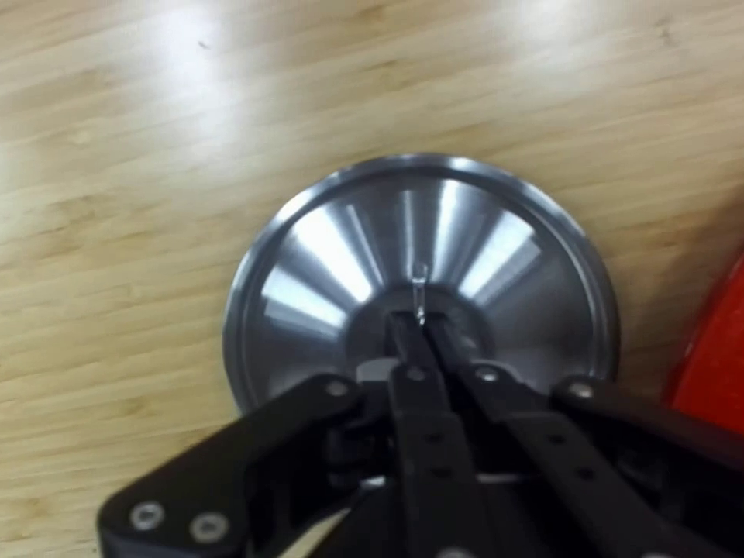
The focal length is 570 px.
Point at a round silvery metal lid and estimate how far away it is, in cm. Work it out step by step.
Pixel: (428, 219)
Endpoints: (231, 289), (602, 264)
Size in the image = sqrt((602 - 231)^2 + (289 - 264)^2) = 372 px
Actual size: about 11.2 cm
Depth = focal length * actual size / size in the image = 570 * 11.2 / 372 = 17.2 cm
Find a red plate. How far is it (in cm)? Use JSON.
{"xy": [742, 382], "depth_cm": 16.3}
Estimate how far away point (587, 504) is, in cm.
8.0
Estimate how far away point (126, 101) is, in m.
0.175
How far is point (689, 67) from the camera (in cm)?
15.9
